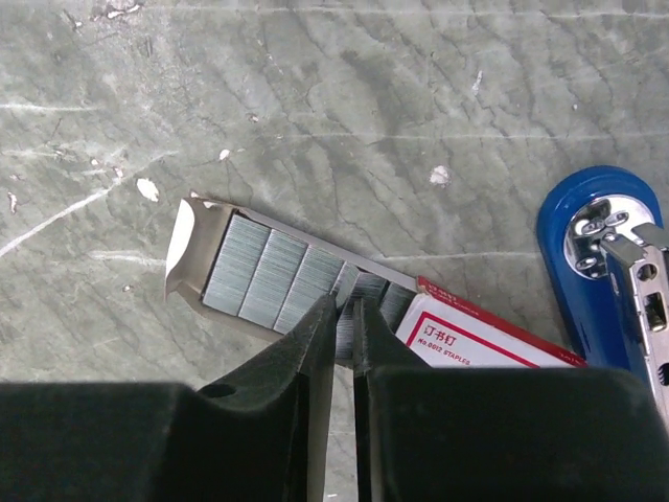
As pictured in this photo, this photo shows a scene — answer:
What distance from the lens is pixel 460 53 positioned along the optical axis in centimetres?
13.0

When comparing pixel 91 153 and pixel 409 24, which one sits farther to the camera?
pixel 91 153

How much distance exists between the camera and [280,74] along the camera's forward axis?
0.136 metres

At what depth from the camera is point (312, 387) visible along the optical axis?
0.080 m

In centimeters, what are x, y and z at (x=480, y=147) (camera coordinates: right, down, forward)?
(4.6, -3.2, 13.9)

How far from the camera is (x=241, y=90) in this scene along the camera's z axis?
139 mm

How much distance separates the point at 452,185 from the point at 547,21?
0.054 m

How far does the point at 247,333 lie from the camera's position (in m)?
0.166

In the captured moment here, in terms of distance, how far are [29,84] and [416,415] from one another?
0.162m

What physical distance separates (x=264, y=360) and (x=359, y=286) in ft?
0.218

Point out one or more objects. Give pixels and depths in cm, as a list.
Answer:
- staples (268,274): 15.5 cm
- blue stapler (597,246): 13.2 cm

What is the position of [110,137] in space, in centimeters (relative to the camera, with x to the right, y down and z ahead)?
(-7.1, -3.6, 14.7)

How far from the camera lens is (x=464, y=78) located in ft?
0.435

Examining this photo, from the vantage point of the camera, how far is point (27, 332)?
175 millimetres

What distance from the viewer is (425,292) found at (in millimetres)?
144

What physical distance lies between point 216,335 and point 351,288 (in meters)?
0.055
